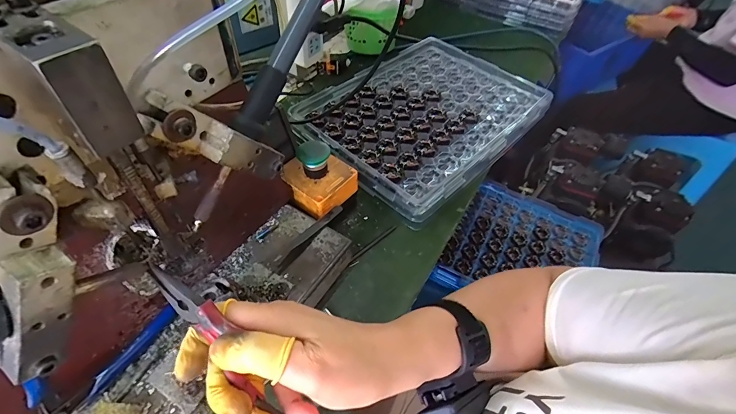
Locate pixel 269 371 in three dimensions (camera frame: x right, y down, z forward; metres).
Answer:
(-0.051, 0.086, 0.187)

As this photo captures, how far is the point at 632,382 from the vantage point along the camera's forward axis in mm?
213

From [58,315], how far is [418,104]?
530 mm

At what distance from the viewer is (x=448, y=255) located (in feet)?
2.284

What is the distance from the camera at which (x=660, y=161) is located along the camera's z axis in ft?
2.913

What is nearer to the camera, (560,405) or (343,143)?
(560,405)

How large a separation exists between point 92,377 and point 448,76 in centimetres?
64.6

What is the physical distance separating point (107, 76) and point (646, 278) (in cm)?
35.7

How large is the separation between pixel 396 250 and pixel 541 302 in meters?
0.180

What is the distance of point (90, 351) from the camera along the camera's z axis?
284mm

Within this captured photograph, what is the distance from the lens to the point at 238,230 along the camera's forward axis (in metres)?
0.372

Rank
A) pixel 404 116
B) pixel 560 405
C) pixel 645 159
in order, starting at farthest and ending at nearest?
pixel 645 159 > pixel 404 116 > pixel 560 405

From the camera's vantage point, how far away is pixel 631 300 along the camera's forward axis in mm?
248

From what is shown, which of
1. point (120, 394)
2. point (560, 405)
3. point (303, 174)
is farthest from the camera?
point (303, 174)

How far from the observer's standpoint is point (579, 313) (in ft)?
0.898

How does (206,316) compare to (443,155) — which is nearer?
(206,316)

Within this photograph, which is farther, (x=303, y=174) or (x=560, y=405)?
(x=303, y=174)

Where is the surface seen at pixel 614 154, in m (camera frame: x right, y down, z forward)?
(0.659, -0.141, 0.959)

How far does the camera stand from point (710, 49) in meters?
0.938

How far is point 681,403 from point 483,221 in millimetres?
575

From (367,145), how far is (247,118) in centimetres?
31.6

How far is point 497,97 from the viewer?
63.2 centimetres

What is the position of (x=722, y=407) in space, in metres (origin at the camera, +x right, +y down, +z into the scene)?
(0.170, 0.096, 0.173)
